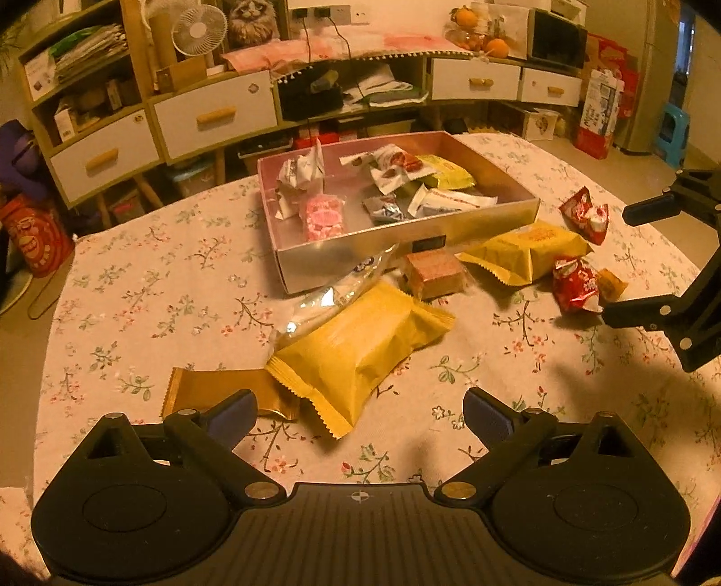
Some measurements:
From the look of it, pixel column 170, row 270 is 31.0 cm from the camera.
Of pixel column 251, row 454 and pixel column 161, row 123, the camera is closer to pixel column 251, row 454.
The range from the camera to pixel column 184, row 238 is 34.5 cm.
Pixel column 515, row 144 appears at a camera distance of 50.0 cm.
Of pixel column 379, row 125 and pixel column 233, row 421, the one nearer the lens is pixel column 233, row 421.
